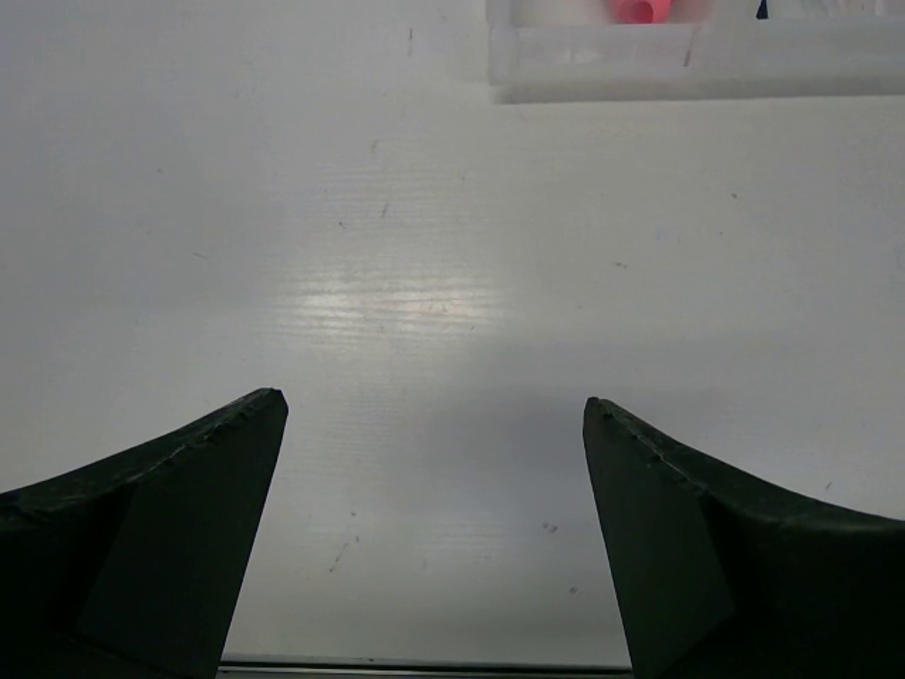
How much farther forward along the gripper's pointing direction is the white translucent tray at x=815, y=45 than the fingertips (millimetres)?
217
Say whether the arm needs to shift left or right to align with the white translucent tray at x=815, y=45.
right
